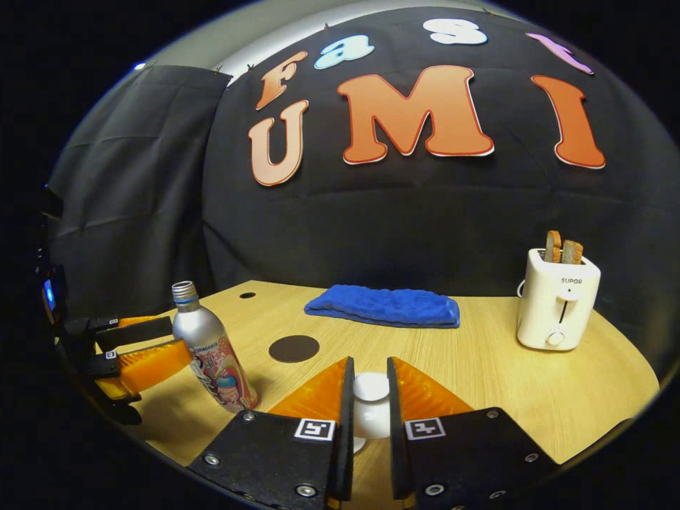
Depth estimate for the surface at x=320, y=288, please. Round it.
=> Approximately 73 cm.
Depth estimate for the surface at x=331, y=248, please. Round it.
=> Approximately 67 cm.
Depth estimate for the surface at x=506, y=384, please. Round it.
=> Approximately 19 cm.
Depth estimate for the surface at x=322, y=326, please. Round it.
=> Approximately 47 cm.
Depth estimate for the surface at x=307, y=144, please. Round it.
=> Approximately 64 cm.
Depth estimate for the surface at x=471, y=191, please. Round it.
=> Approximately 42 cm.
How far does the surface at x=233, y=210 lie from the point of view of this shot? Round it.
=> The surface at x=233, y=210 sits about 90 cm away.
Estimate the distance that separates the surface at x=506, y=384 and the surface at x=471, y=191. Round it.
=> About 44 cm.
